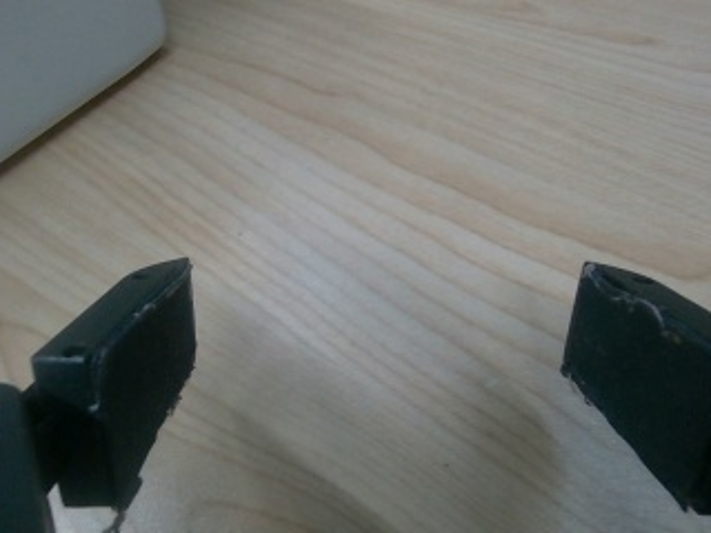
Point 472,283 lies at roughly 5.2 in from the camera.
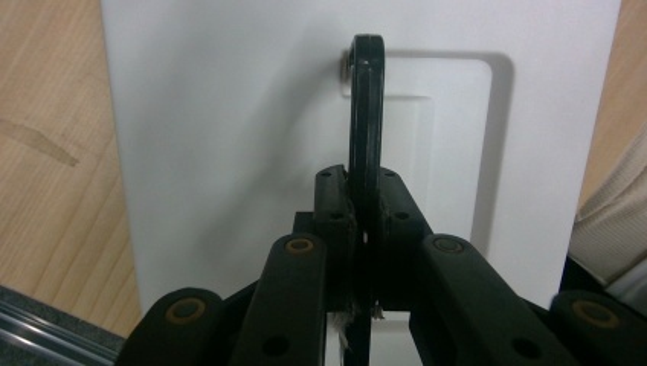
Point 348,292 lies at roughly 3.2 in from the camera.
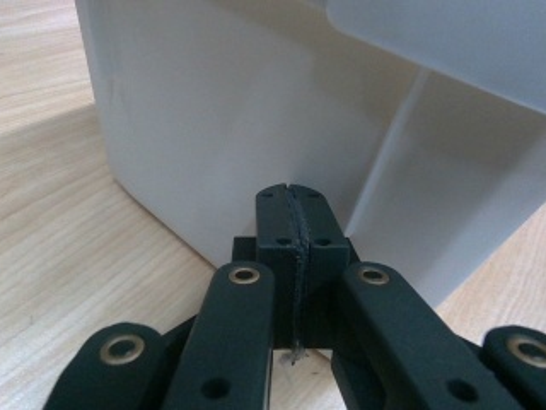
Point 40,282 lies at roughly 5.7 in from the camera.
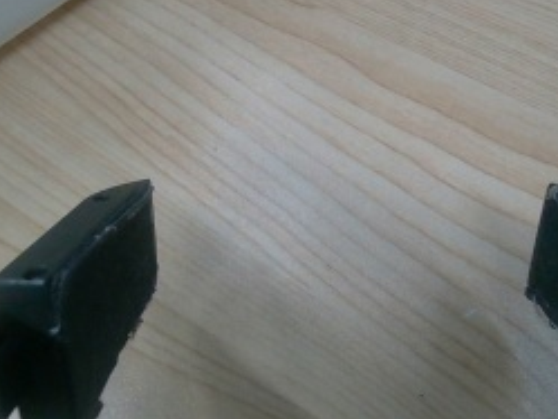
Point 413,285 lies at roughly 4.6 in from the camera.
